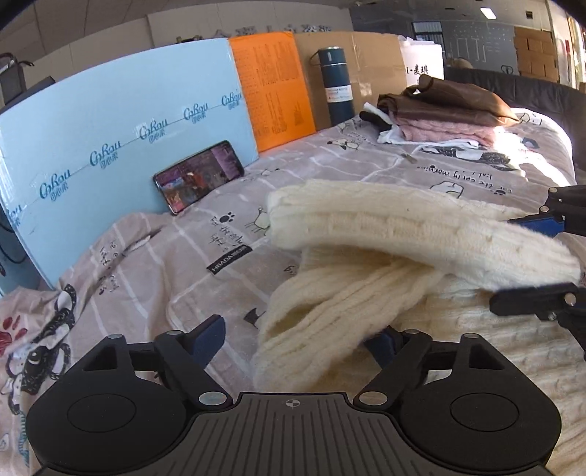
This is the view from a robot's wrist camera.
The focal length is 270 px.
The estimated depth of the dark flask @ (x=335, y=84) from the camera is 21in.
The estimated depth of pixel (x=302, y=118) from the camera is 24in.
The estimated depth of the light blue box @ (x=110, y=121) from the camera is 11in.
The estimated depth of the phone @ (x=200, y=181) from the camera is 16in.
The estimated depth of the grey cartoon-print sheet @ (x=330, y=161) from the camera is 15in.
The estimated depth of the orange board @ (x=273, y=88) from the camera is 21in.
